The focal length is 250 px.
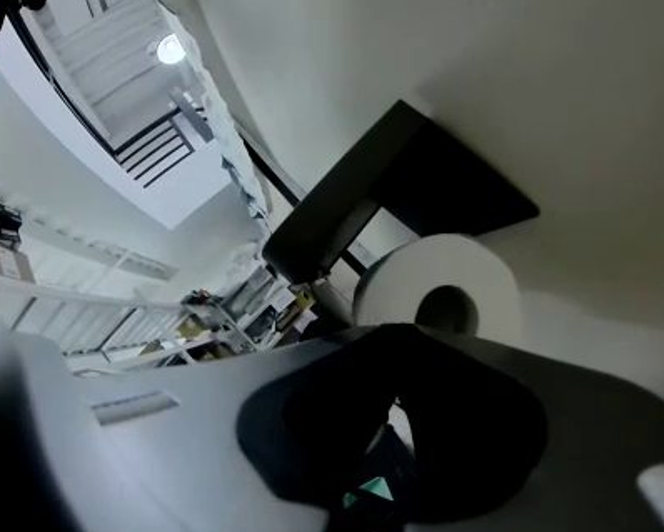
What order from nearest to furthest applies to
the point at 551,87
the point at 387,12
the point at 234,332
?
the point at 551,87 < the point at 387,12 < the point at 234,332

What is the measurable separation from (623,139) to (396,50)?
102mm

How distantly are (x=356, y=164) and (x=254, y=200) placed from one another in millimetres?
1348

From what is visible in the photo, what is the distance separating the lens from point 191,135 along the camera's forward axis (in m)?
2.763

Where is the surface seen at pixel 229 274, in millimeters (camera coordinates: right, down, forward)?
(-1288, 132, 3294)

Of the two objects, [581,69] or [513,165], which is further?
[513,165]

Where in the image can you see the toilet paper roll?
(441,284)

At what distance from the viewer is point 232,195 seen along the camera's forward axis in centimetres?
270.4

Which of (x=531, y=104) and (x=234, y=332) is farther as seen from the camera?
(x=234, y=332)

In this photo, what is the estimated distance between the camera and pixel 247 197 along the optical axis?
4.617ft

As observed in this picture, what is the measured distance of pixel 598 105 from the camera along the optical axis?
3.8 centimetres

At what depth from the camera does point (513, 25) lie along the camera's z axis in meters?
0.040

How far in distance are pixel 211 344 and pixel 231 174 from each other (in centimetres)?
178.5

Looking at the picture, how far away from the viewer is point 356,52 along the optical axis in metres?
0.106

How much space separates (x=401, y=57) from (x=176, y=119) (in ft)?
12.511

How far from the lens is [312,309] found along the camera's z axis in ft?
10.958

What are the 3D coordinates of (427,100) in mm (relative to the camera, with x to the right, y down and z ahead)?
(43, -78, 97)

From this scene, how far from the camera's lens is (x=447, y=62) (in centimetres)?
7.1
